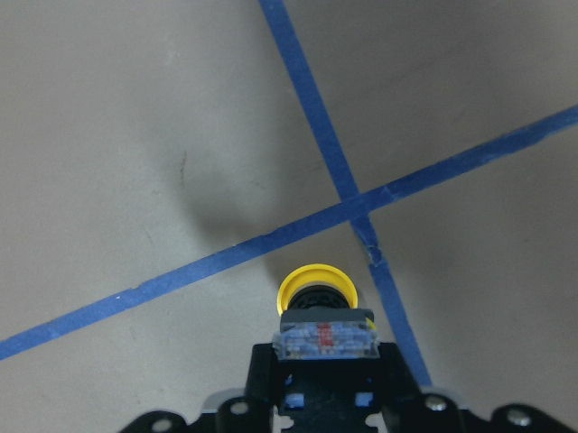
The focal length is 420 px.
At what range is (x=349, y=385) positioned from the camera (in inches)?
5.31

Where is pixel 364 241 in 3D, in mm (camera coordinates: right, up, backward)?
(37, -12, -214)

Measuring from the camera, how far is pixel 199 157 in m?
0.204

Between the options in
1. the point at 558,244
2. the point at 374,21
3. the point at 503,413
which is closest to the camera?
the point at 503,413

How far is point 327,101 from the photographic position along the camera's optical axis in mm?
200

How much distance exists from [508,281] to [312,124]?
131 millimetres

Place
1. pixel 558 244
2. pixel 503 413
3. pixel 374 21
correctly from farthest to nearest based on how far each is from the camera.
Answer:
pixel 558 244 → pixel 374 21 → pixel 503 413

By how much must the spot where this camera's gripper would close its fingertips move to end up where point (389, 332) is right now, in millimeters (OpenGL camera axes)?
(40, -4, -64)

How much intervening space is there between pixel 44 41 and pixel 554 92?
0.793 feet

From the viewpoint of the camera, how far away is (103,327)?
0.220 m

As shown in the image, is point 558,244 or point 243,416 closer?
point 243,416

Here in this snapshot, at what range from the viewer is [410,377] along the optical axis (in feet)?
0.423

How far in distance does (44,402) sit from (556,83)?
0.312m

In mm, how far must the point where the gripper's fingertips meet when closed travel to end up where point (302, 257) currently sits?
67

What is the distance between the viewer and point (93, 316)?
219 millimetres

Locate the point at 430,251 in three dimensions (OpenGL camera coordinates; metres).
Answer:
(0.071, -0.017, -0.216)

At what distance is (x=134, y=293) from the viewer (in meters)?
0.217

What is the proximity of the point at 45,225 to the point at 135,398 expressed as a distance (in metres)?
0.104

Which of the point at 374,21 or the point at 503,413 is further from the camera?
the point at 374,21

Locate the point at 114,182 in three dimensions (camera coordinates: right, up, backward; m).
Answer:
(-0.087, 0.018, -0.206)

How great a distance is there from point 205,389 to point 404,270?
0.125 metres

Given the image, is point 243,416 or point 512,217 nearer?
point 243,416

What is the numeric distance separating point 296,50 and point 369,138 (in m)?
0.054

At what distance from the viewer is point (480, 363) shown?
0.229 metres

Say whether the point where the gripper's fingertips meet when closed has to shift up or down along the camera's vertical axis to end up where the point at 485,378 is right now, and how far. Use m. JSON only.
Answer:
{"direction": "down", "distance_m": 0.031}

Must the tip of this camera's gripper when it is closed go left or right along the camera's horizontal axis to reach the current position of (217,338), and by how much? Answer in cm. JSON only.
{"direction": "left", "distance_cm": 5.2}

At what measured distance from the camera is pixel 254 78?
197 millimetres
